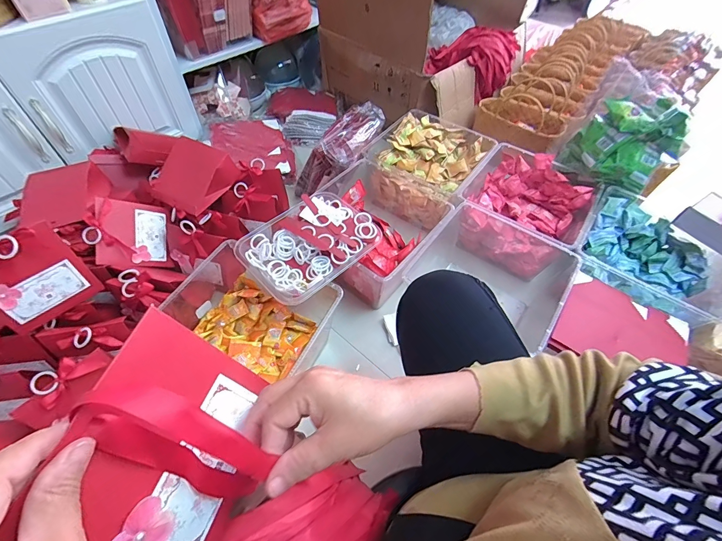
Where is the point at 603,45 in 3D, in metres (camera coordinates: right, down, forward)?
(1.058, -0.982, 1.491)

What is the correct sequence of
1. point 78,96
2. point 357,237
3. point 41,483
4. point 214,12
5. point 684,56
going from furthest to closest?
1. point 684,56
2. point 214,12
3. point 78,96
4. point 357,237
5. point 41,483

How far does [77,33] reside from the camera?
79.6 cm

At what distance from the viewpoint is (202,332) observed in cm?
73.8

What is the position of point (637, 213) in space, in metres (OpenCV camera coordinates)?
(0.717, -0.147, 0.886)

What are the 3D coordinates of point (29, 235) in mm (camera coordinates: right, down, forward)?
(-542, -57, 559)

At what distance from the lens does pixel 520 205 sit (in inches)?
39.53

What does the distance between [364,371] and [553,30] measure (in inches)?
72.65

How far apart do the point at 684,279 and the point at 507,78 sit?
2.958ft

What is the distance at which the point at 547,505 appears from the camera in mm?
225

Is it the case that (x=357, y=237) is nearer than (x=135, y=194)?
Yes

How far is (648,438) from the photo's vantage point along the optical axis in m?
0.245

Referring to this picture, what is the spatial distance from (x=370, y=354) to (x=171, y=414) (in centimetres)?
65.4

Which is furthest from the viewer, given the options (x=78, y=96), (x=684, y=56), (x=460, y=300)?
(x=684, y=56)

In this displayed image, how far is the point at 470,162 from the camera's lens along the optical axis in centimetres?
103.1

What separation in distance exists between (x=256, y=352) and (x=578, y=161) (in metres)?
0.992

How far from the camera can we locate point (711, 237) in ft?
2.544

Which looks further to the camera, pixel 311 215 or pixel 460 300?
pixel 311 215

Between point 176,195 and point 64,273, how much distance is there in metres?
0.309

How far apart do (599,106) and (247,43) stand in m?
1.115

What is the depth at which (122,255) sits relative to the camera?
2.520 feet

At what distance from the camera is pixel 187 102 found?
1074 millimetres

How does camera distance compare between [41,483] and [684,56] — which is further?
[684,56]
